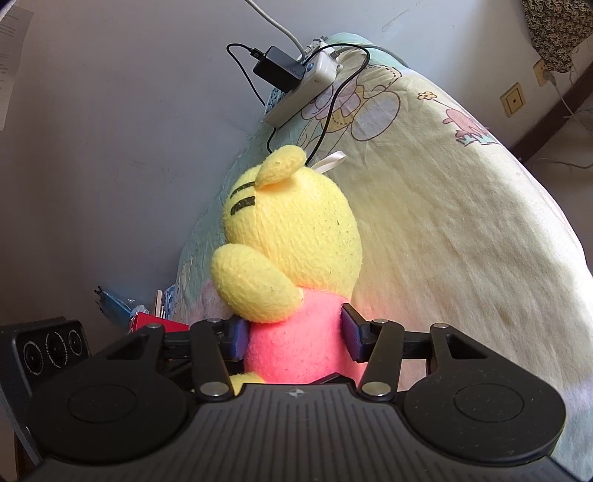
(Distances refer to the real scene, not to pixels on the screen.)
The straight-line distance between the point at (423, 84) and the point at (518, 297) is 21.2 cm.
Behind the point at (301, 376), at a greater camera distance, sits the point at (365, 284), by 9.1 cm.
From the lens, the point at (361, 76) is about 29.3 cm away.
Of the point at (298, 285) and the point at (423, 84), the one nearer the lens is the point at (298, 285).
